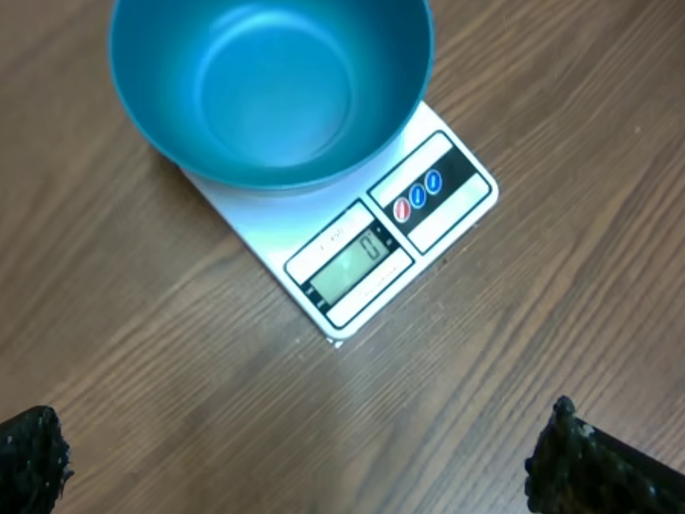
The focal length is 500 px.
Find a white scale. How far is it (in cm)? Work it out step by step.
Position in the image: (345, 237)
Edges: (263, 262), (434, 111)
Span in pixels = √((434 − 263)² + (262 − 111)²) = 228 px
Real span ≈ 15.2 cm
Depth = focal length × real span / span in pixels = 500 × 15.2 / 228 = 33.3 cm
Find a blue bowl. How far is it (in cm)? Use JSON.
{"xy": [270, 73], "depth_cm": 31.5}
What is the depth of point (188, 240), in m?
0.337
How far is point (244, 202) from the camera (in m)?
0.319
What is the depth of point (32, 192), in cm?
34.2
